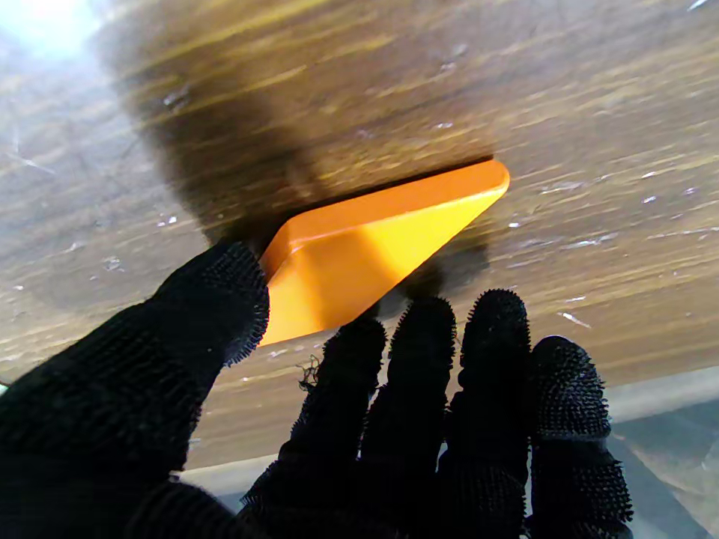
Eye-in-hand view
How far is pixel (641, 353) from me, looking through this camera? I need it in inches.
10.1 in.
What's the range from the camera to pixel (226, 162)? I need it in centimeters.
7.6 cm.
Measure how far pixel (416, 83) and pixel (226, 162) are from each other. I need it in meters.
0.036 m.
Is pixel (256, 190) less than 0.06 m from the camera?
Nope.
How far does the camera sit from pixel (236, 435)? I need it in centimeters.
31.4 cm.
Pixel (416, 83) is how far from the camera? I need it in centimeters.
6.7 cm.
